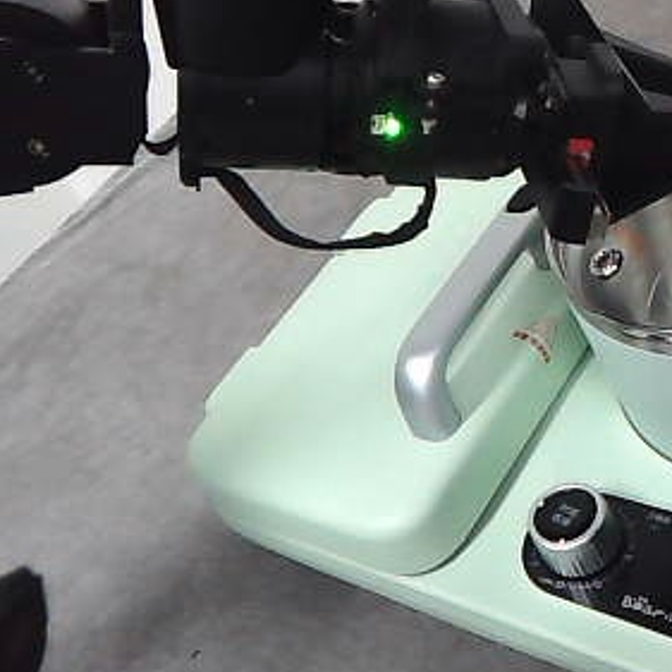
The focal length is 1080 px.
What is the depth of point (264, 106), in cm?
33.3
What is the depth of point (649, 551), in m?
0.423
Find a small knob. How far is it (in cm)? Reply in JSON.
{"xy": [575, 534], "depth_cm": 42.3}
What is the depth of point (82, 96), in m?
0.318
